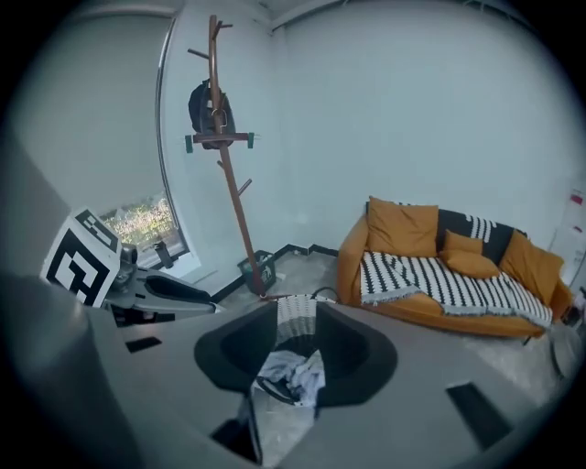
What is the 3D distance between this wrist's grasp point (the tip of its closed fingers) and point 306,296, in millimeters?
476

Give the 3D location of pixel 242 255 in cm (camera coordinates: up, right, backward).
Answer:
(-16.2, -45.8, -113.5)

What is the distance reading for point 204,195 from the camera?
0.78 m

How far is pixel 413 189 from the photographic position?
2.634 feet

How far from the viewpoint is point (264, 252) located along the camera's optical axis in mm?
1126

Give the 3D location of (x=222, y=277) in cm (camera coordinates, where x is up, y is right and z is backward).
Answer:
(-32.5, -58.4, -100.1)

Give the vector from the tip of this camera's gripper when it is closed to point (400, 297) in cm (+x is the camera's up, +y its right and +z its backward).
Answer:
(-23.6, 50.2, -42.5)

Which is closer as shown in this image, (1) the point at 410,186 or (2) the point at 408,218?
(2) the point at 408,218

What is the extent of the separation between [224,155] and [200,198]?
18.65 inches

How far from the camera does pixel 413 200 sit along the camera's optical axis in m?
0.83

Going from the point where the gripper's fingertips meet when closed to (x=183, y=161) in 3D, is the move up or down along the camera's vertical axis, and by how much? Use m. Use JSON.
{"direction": "up", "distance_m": 0.489}

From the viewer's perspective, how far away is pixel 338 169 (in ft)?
3.49

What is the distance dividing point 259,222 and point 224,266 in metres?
0.48

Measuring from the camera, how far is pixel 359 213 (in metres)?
1.12

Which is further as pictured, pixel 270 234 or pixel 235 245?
pixel 270 234

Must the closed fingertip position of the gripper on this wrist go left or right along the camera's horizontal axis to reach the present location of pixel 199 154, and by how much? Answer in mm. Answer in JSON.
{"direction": "left", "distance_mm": 590}

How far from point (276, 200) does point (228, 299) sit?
39.52 inches

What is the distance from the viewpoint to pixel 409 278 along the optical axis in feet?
1.87

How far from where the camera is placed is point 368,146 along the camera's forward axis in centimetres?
86.0

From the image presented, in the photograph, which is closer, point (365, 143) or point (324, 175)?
point (365, 143)

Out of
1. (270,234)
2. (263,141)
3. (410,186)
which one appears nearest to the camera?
(410,186)

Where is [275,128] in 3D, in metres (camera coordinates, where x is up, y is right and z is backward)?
(1.001, -0.191, -1.094)

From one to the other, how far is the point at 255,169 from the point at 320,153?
22.29 inches

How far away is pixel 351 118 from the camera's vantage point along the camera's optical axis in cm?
83.0

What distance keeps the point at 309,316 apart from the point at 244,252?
799mm

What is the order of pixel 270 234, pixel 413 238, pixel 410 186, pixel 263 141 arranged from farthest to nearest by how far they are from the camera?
pixel 270 234 > pixel 263 141 > pixel 410 186 > pixel 413 238

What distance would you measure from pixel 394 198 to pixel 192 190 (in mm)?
1399
